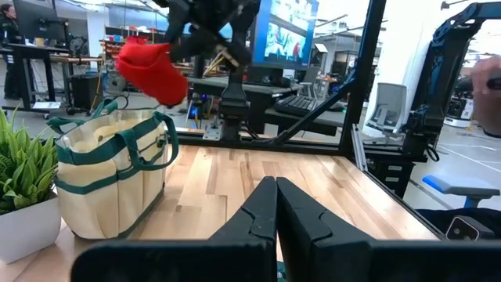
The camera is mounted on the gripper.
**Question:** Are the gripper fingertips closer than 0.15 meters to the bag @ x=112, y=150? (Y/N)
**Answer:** N

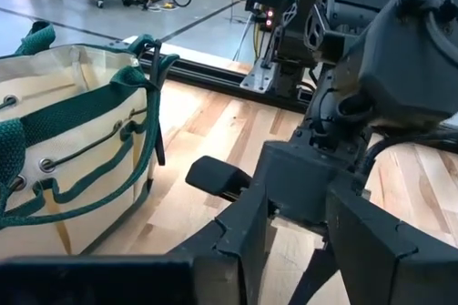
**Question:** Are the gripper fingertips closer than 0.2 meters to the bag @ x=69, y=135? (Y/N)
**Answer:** Y

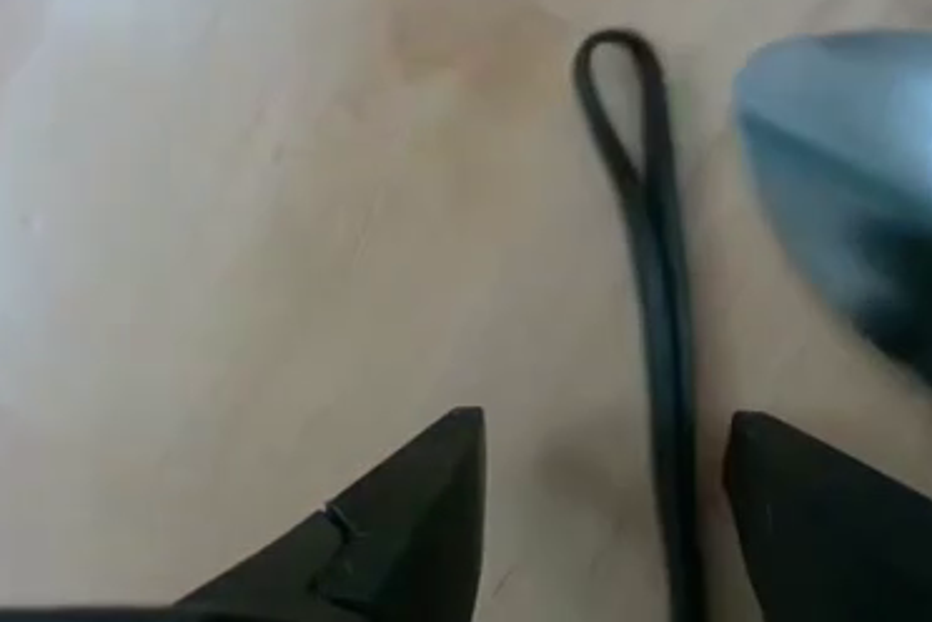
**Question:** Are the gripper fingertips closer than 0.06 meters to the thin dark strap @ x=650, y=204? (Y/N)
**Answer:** Y

